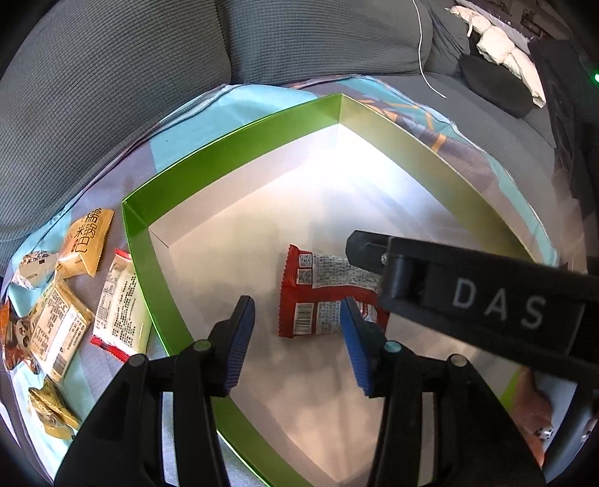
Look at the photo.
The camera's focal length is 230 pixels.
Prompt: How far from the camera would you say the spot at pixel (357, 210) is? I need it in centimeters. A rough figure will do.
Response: 20cm

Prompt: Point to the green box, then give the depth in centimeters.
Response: (240, 131), 14cm

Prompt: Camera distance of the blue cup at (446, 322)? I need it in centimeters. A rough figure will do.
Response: blue cup not visible

